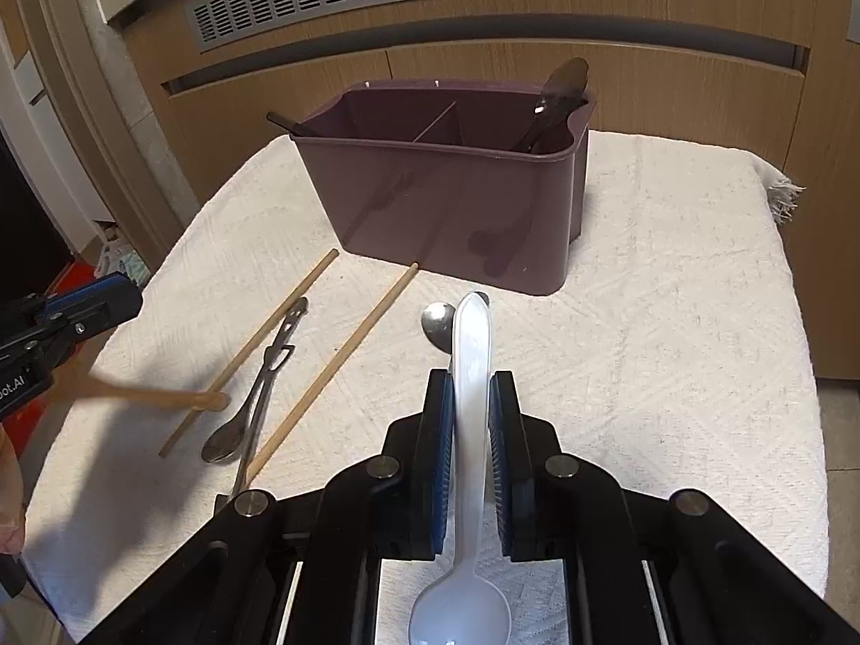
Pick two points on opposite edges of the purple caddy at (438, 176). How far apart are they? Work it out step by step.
Physical size: about 13.3 cm
Endpoints: (428, 269), (449, 81)
Size in pixels = sqrt((449 - 428)^2 + (269 - 81)^2) = 189 px
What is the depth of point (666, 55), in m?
0.337
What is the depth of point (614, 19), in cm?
33.5
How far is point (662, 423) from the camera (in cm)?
20.0
